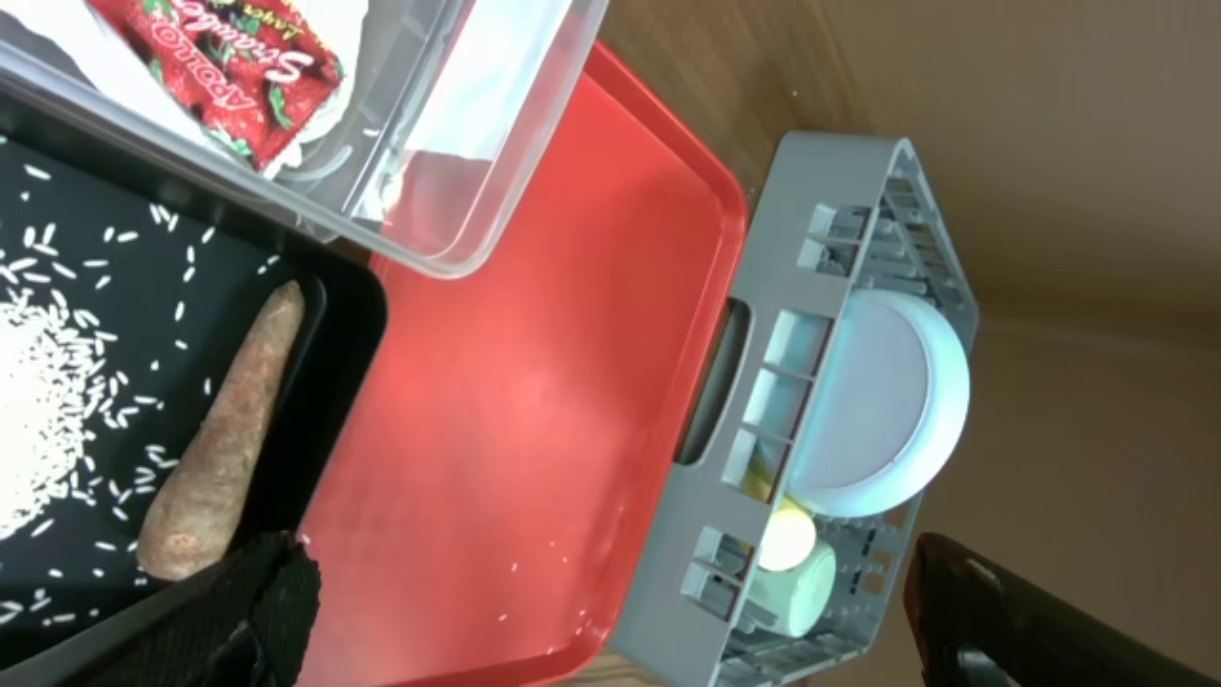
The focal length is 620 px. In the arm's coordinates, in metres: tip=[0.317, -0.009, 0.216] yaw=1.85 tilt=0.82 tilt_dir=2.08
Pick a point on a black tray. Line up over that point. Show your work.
Black tray: at (327, 315)
Spot straight below the gripper: (198, 313)
Error right in the picture ~ 0.048 m
Error up in the picture ~ -0.009 m
Picture right, in the arm's axes = (cos(yaw), sin(yaw)) = (cos(1.85), sin(1.85)) = (-0.276, 0.961)
Picture up, in the arm's axes = (-sin(yaw), cos(yaw)) = (-0.961, -0.276)
Move = error right * picture right + error up * picture up = 0.048 * (-0.276, 0.961) + (-0.009) * (-0.961, -0.276) = (-0.005, 0.049) m
New position = tip + move = (0.317, -0.009) + (-0.005, 0.049) = (0.312, 0.040) m
Length of the move = sqrt((-0.005)**2 + 0.049**2) = 0.049 m
Lined up before moving (within 0.02 m)? 0.049 >= 0.02, so no
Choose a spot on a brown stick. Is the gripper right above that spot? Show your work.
Brown stick: at (220, 449)
Spot straight below the gripper: (198, 313)
Error right in the picture ~ -0.005 m, after correcting for the viewing angle (in raw pixels, the point is right of the landing spot)
Error up in the picture ~ -0.052 m
Picture right, in the arm's axes = (cos(yaw), sin(yaw)) = (cos(1.85), sin(1.85)) = (-0.276, 0.961)
Picture up, in the arm's axes = (-sin(yaw), cos(yaw)) = (-0.961, -0.276)
Move = error right * picture right + error up * picture up = -0.005 * (-0.276, 0.961) + (-0.052) * (-0.961, -0.276) = (0.051, 0.010) m
New position = tip + move = (0.317, -0.009) + (0.051, 0.010) = (0.368, 0.001) m
Length of the move = sqrt(0.051**2 + 0.010**2) = 0.052 m
Lined up (within 0.02 m)? 0.052 >= 0.02, so no
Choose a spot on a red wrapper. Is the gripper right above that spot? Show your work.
Red wrapper: at (231, 67)
Spot straight below the gripper: (198, 313)
Error right in the picture ~ 0.018 m
Error up in the picture ~ 0.091 m
Picture right, in the arm's axes = (cos(yaw), sin(yaw)) = (cos(1.85), sin(1.85)) = (-0.276, 0.961)
Picture up, in the arm's axes = (-sin(yaw), cos(yaw)) = (-0.961, -0.276)
Move = error right * picture right + error up * picture up = 0.018 * (-0.276, 0.961) + 0.091 * (-0.961, -0.276) = (-0.092, -0.008) m
New position = tip + move = (0.317, -0.009) + (-0.092, -0.008) = (0.225, -0.017) m
Length of the move = sqrt((-0.092)**2 + (-0.008)**2) = 0.092 m
Lined up (within 0.02 m)? 0.092 >= 0.02, so no
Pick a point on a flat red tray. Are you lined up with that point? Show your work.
Flat red tray: at (556, 384)
Spot straight below the gripper: (198, 313)
Error right in the picture ~ 0.192 m
Error up in the picture ~ -0.081 m
Picture right, in the arm's axes = (cos(yaw), sin(yaw)) = (cos(1.85), sin(1.85)) = (-0.276, 0.961)
Picture up, in the arm's axes = (-sin(yaw), cos(yaw)) = (-0.961, -0.276)
Move = error right * picture right + error up * picture up = 0.192 * (-0.276, 0.961) + (-0.081) * (-0.961, -0.276) = (0.025, 0.207) m
New position = tip + move = (0.317, -0.009) + (0.025, 0.207) = (0.342, 0.198) m
Length of the move = sqrt(0.025**2 + 0.207**2) = 0.209 m
Lined up (within 0.02 m)? 0.209 >= 0.02, so no
